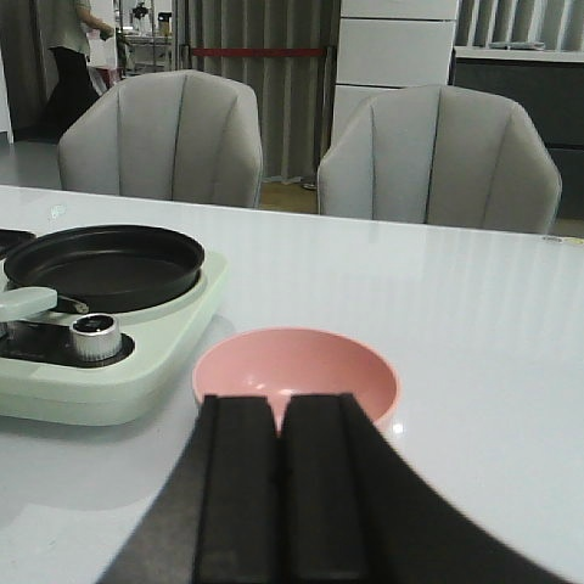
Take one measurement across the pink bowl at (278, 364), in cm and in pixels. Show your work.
Actual size ≈ 13.1 cm
Opposite edges: (192, 377), (398, 379)
Apparent size = √((398 - 192)² + (379 - 377)²) = 206 px
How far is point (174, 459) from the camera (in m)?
0.39
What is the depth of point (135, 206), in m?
0.93
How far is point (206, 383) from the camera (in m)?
0.38
